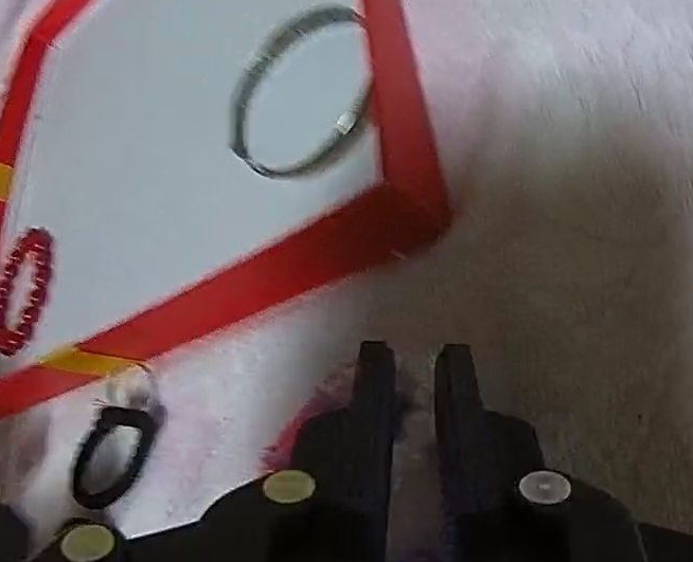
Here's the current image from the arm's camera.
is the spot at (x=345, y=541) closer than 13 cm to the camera Yes.
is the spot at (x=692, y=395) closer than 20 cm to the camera Yes.
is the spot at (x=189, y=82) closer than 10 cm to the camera No.
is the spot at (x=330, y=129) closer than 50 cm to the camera Yes.
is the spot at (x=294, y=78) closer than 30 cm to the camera Yes.
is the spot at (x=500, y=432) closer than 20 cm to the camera Yes.
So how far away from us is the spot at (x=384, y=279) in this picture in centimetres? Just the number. 17.3
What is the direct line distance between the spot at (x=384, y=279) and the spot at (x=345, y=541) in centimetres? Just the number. 9.9
